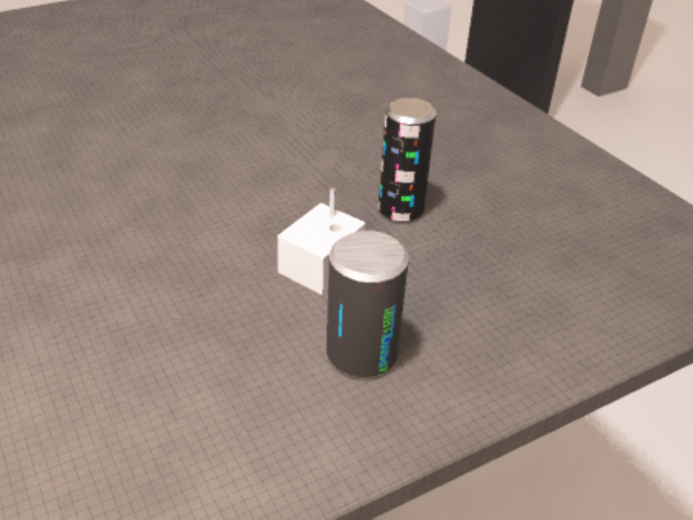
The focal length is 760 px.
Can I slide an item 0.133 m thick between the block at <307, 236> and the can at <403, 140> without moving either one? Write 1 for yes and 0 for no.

0

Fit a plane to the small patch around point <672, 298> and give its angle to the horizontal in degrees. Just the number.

0

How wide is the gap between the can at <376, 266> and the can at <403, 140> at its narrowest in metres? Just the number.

0.175

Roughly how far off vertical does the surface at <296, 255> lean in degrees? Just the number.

1

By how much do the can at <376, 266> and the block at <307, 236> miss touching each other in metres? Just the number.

0.056

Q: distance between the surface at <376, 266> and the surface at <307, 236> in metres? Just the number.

0.162

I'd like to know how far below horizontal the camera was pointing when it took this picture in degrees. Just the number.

39

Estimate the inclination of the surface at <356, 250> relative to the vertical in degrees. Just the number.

90

